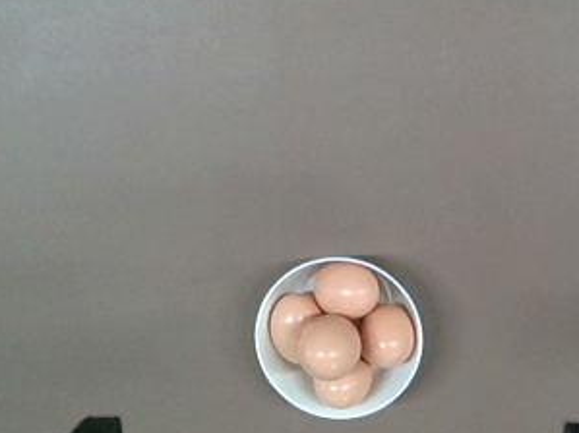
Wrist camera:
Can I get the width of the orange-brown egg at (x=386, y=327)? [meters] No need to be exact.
0.03 meters
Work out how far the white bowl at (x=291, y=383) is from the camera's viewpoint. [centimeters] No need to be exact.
54 centimeters
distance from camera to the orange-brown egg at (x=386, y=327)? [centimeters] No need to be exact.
52 centimeters
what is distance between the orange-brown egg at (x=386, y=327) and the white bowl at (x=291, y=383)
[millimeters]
86 millimeters
